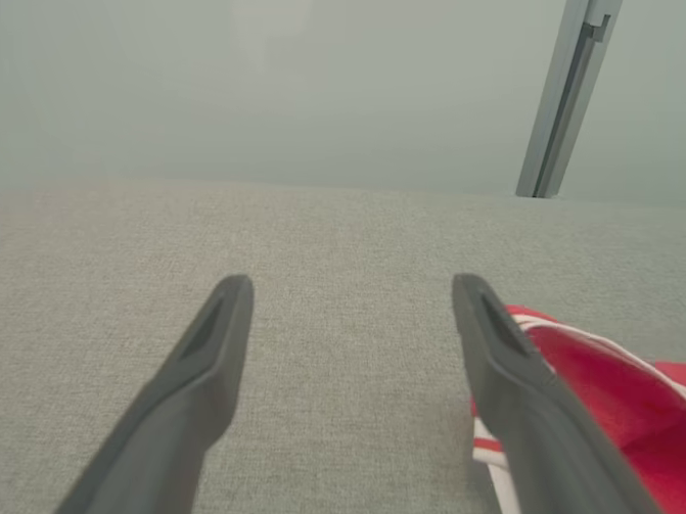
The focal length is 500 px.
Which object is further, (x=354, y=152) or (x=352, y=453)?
(x=354, y=152)

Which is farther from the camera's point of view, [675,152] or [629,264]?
[675,152]

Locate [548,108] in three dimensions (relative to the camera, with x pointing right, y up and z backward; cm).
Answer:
(28.0, 20.1, -65.9)

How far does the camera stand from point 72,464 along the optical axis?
201mm

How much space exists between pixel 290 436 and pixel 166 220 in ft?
0.700

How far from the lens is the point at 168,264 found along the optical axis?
1.040 feet

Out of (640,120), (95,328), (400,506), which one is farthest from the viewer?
(640,120)

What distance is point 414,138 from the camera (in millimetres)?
675

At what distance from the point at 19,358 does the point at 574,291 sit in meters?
0.303

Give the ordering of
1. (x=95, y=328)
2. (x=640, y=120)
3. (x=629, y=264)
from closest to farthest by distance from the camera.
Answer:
(x=95, y=328) < (x=629, y=264) < (x=640, y=120)

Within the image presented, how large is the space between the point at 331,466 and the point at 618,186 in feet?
2.277

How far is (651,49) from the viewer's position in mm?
616

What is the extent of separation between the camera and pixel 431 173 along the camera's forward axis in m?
0.706

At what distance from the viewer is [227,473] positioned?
19.7 centimetres

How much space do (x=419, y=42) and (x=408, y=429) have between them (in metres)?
0.522

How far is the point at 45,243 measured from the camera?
336 mm

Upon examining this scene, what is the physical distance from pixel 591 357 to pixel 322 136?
1.785ft

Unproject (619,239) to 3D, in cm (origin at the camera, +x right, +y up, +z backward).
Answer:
(20.6, 1.2, -36.6)

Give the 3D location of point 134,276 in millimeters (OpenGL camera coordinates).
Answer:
(-125, -12, -305)

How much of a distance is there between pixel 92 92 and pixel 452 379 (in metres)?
0.611

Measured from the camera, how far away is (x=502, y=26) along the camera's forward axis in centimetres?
59.7

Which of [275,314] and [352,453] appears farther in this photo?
[275,314]

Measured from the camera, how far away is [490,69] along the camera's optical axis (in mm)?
626
